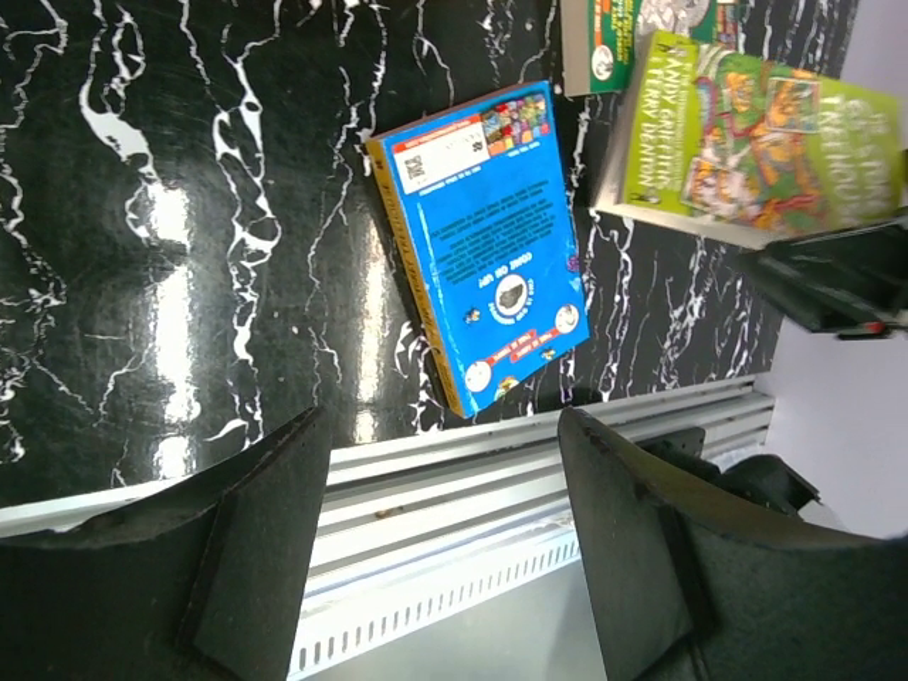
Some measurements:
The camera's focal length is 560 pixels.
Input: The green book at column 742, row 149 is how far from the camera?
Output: 38.9 cm
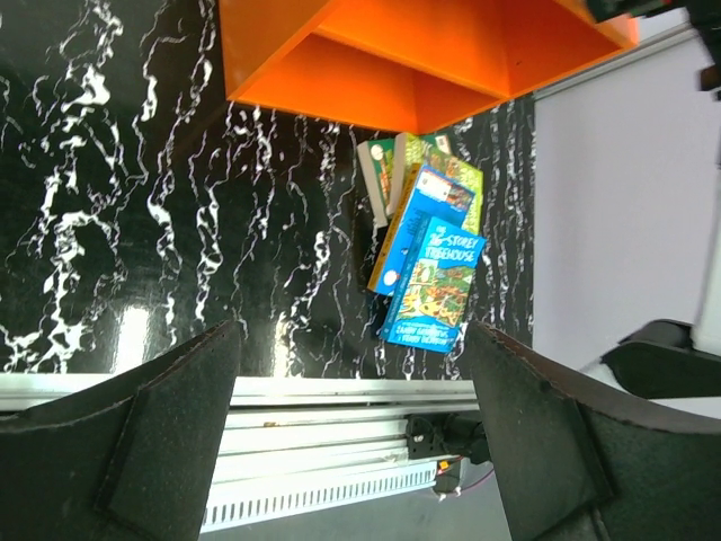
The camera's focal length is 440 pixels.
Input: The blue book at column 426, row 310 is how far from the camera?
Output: 68.5 cm
